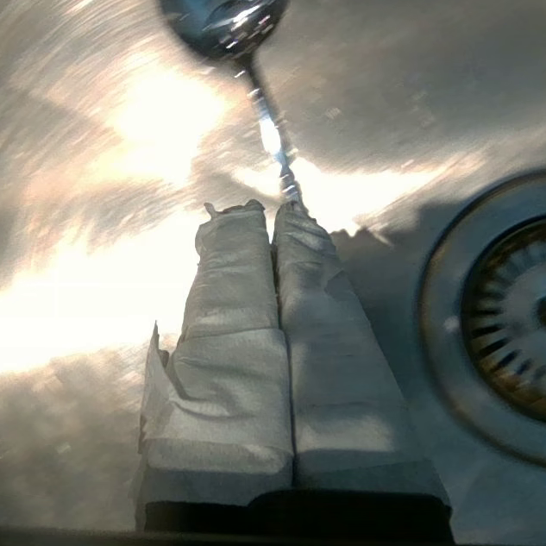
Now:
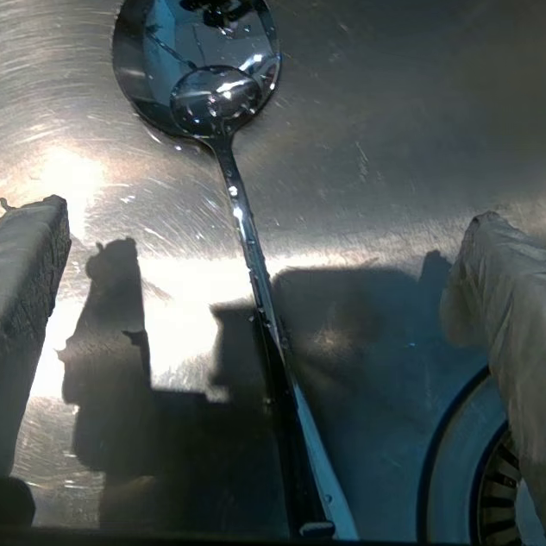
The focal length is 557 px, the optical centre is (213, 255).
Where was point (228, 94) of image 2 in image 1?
[244, 20]
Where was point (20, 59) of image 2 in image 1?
[97, 17]
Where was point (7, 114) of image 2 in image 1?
[94, 59]
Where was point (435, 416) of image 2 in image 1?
[429, 243]
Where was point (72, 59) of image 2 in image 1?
[134, 11]
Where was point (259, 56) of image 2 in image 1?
out of view
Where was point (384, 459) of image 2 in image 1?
[391, 278]
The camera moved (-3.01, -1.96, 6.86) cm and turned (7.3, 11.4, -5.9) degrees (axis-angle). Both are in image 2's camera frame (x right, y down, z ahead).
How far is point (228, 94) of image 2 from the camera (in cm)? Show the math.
Match in image 1: (244, 20)
Lens distortion: small
Corrected for the turn = (244, 20) rotated by (-7.3, -11.4, 5.9) degrees = (153, 98)
Disparity in x = 153 - 228 = -75 px
Pixels from centre = 153 - 213 = -60 px
Depth = (focal length · move right - pixels from centre · move ahead) / disparity = (557 · (-3.01) - (-60) · 6.86) / (-75) = (-1676.57 - (-411.6)) / (-75) = -1264.97 / (-75) = 16.9 cm
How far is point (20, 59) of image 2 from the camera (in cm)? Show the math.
Match in image 1: (97, 17)
Lens distortion: small
Corrected for the turn = (97, 17) rotated by (-7.3, -11.4, 5.9) degrees = (6, 70)
Disparity in x = 6 - 20 = -14 px
Pixels from centre = 6 - 213 = -207 px
Depth = (focal length · move right - pixels from centre · move ahead) / disparity = (557 · (-3.01) - (-207) · 6.86) / (-14) = (-1676.57 - (-1420.02)) / (-14) = -256.55 / (-14) = 18.3 cm
